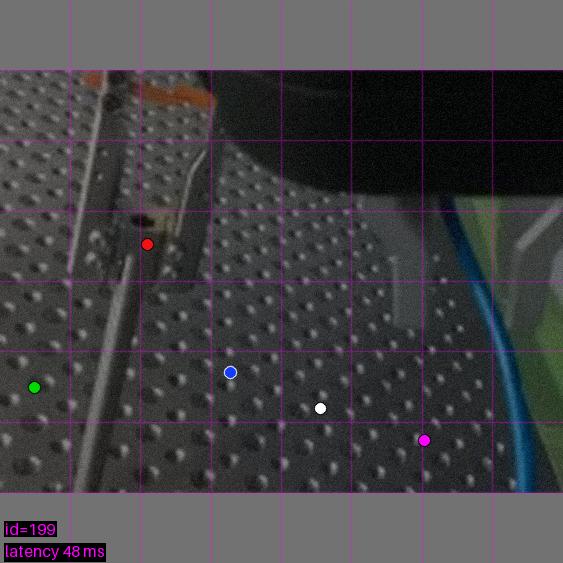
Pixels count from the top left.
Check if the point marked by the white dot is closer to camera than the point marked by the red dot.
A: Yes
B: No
B: No

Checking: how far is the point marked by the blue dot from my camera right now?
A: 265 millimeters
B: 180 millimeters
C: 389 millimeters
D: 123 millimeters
C: 389 millimeters

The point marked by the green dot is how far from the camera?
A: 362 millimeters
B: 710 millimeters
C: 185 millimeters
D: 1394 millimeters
A: 362 millimeters

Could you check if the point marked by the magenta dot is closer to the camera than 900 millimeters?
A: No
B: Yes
B: Yes

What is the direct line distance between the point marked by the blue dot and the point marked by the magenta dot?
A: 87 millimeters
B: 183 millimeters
A: 87 millimeters

